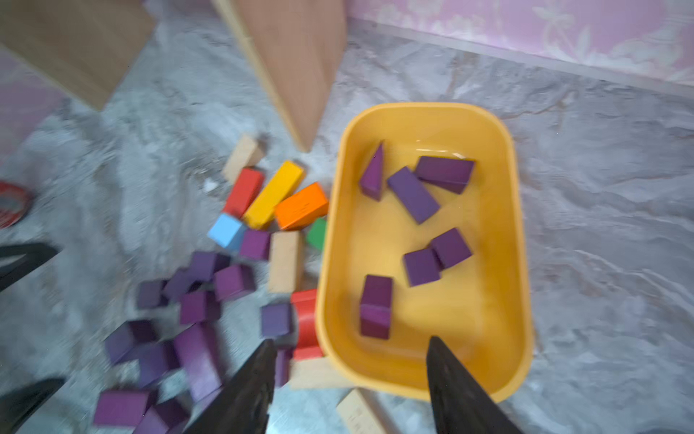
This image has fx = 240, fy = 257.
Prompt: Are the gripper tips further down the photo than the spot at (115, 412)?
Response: no

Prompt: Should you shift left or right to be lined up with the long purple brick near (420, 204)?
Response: right

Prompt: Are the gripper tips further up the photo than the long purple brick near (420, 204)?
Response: no

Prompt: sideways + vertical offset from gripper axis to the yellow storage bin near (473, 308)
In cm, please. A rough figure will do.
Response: 12 cm right and 10 cm down

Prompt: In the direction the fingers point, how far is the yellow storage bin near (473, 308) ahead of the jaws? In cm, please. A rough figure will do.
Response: 12 cm

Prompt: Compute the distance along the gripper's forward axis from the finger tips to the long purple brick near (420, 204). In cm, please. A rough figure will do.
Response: 18 cm

